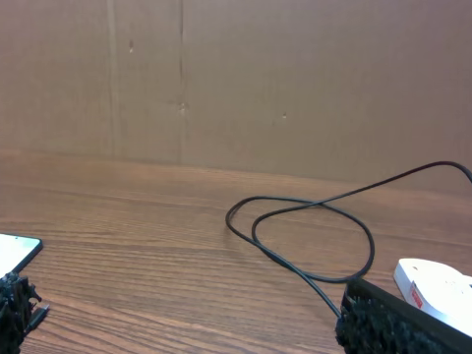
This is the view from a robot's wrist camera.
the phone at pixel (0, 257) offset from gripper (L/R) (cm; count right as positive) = -22.7
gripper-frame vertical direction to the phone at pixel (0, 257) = down
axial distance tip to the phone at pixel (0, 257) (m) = 0.231
